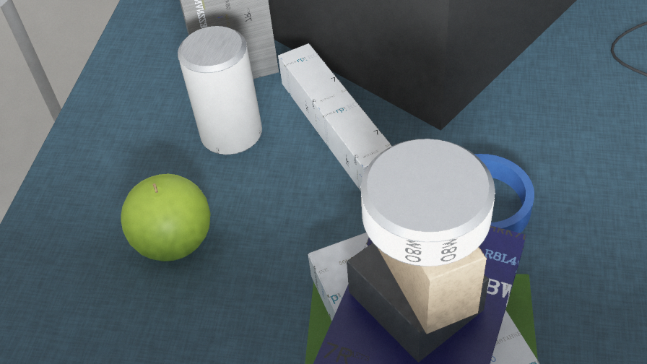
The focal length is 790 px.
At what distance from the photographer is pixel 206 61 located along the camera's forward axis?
2.397 ft

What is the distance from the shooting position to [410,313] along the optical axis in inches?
22.01

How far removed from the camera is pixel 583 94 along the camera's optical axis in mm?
840

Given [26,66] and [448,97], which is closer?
[448,97]

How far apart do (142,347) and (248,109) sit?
9.95 inches

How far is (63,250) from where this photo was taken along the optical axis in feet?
2.474

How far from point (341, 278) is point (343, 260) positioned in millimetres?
18

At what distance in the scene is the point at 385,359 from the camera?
0.587 meters

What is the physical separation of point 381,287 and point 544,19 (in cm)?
46.2

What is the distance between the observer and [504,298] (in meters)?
0.613

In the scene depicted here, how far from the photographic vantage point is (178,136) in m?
0.842

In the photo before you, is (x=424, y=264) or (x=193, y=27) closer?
(x=424, y=264)

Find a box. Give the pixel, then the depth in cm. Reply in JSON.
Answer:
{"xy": [331, 110], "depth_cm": 78.9}

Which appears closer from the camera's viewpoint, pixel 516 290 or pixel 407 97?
pixel 516 290

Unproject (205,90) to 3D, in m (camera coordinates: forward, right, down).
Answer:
(0.746, -0.112, -0.087)

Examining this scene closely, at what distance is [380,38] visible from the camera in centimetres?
79.5

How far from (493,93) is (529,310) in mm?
278

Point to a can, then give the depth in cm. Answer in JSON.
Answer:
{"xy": [427, 201], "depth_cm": 49.0}

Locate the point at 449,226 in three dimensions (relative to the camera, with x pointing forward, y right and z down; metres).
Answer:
(0.476, 0.076, 0.027)
